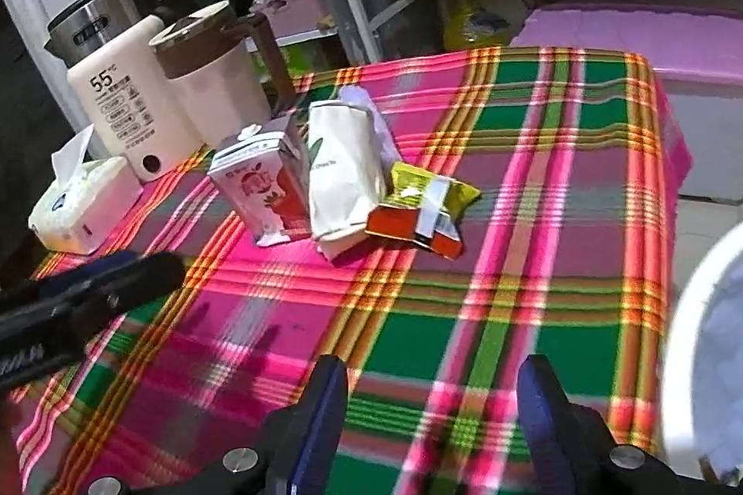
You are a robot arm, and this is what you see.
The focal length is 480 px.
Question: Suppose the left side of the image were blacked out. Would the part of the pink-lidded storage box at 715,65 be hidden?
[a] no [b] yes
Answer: [a]

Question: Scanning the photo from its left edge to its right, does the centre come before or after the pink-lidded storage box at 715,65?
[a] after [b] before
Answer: [b]

